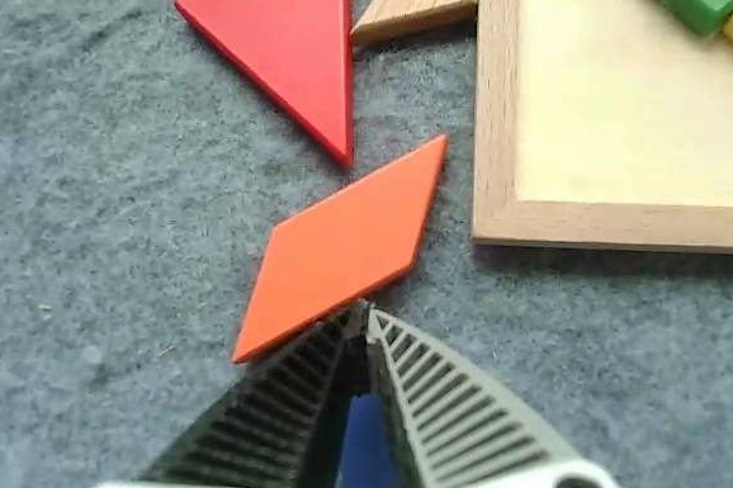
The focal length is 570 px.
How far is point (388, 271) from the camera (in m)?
0.135
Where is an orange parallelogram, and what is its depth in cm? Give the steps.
Position in the image: (343, 247)
Endpoints: (315, 204), (365, 295)
Apparent span = sqrt((365 - 315)**2 + (295 - 204)**2) = 104 px
Actual span ~ 2.6 cm
Distance from the camera = focal length * actual span / apparent span = 570 * 2.6 / 104 = 14.2 cm
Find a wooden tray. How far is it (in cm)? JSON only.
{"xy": [499, 96], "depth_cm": 14.3}
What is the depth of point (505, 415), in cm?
8.9
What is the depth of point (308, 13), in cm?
15.2
